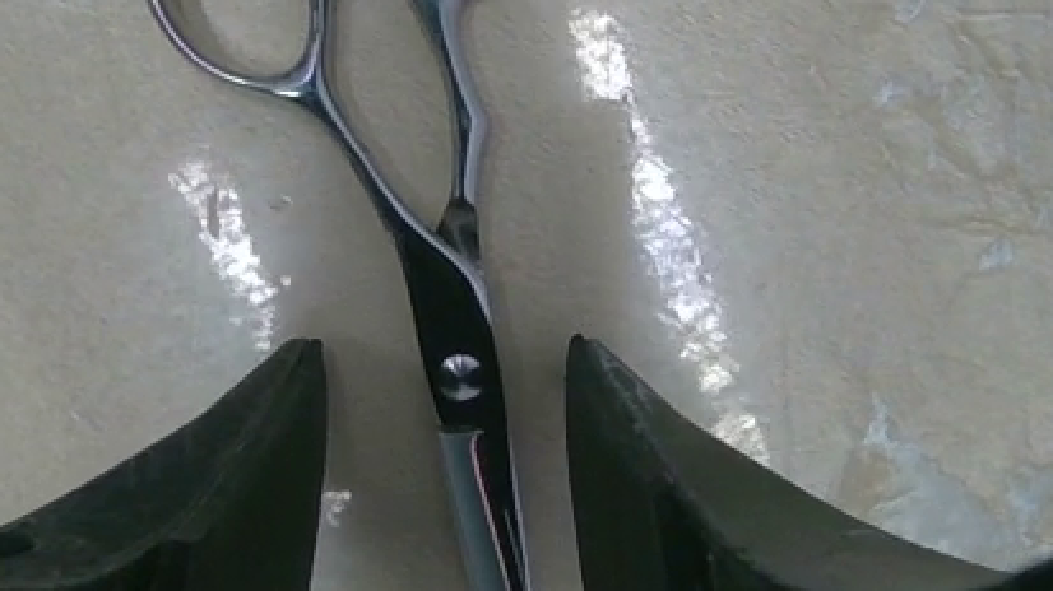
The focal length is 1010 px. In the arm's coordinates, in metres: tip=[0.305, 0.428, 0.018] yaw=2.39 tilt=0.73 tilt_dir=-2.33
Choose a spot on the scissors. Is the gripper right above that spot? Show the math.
Scissors: at (442, 263)
Going straight down, the gripper lands at: (444, 357)
Error right in the image ≈ 0.000 m
Error up in the image ≈ 0.015 m
Image right, in the arm's axes = (cos(yaw), sin(yaw)) = (cos(2.39), sin(2.39)) = (-0.731, 0.683)
Image up, in the arm's axes = (-sin(yaw), cos(yaw)) = (-0.683, -0.731)
Move = error right · image right + error up · image up = 0.000 · (-0.731, 0.683) + 0.015 · (-0.683, -0.731) = (-0.010, -0.011) m
Target = tip + move = (0.305, 0.428) + (-0.010, -0.011) = (0.295, 0.417) m
Length of the move = √((-0.010)² + (-0.011)²) = 0.015 m
Lined up (within 0.02 m)? 0.015 < 0.02, so yes
